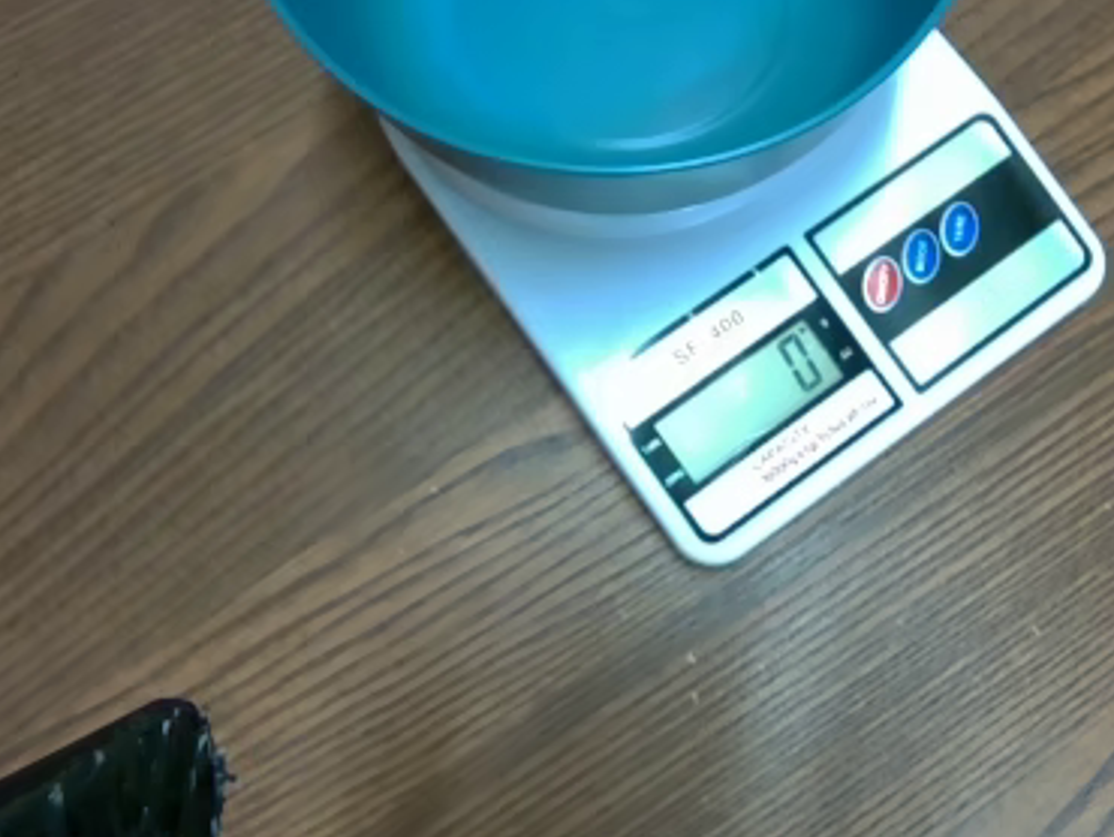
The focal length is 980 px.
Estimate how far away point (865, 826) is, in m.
0.266
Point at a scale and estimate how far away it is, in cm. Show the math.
Pixel: (763, 323)
Edges: (543, 356), (961, 62)
Apparent span = sqrt((961 - 543)^2 + (356 - 62)^2) = 511 px
Actual span ≈ 15.0 cm
Depth = focal length * actual span / apparent span = 980 * 15.0 / 511 = 28.8 cm
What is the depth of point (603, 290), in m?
0.271
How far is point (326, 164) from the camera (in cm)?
30.1
